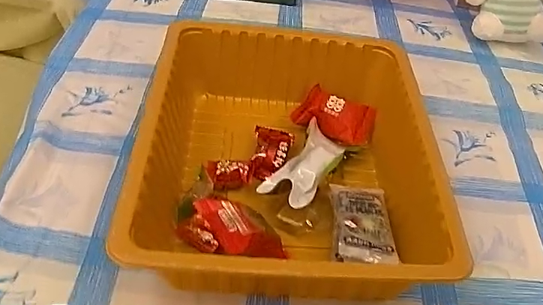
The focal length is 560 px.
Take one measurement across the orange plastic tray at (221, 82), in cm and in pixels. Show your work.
Real size ≈ 21.6 cm
Edge pixels: (133, 150), (446, 176)
Apparent size = sqrt((446 - 133)^2 + (176 - 150)^2) = 314 px
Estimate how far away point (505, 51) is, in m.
0.65
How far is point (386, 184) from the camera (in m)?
0.45
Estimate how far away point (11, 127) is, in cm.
99.5
